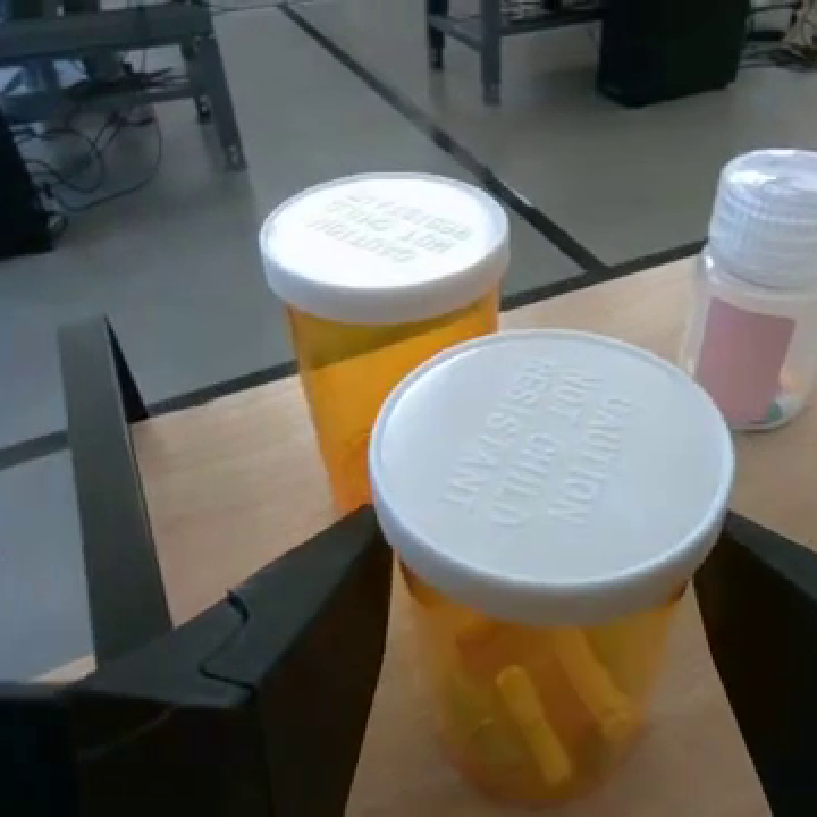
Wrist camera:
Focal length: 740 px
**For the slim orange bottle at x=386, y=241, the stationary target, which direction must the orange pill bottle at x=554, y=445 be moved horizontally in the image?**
left

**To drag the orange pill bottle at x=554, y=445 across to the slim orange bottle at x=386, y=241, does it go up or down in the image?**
up

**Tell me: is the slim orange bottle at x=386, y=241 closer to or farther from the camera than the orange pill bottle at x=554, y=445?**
farther

